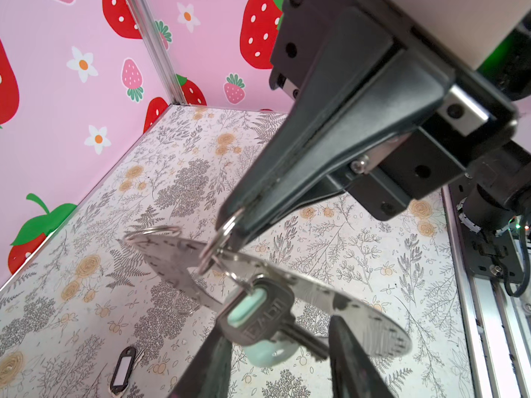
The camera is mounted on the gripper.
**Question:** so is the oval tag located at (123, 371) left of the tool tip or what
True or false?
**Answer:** true

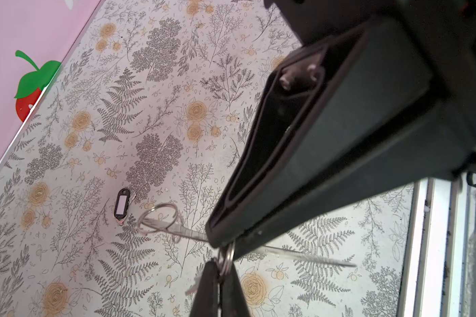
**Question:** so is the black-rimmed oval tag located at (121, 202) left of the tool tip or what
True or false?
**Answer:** true

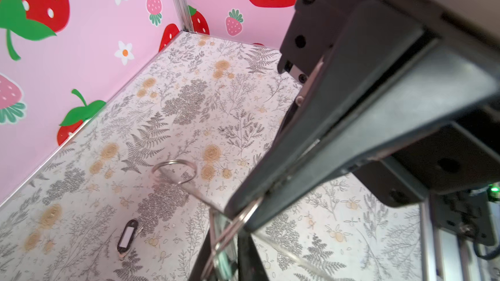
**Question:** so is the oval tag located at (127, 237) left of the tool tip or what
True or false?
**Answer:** true

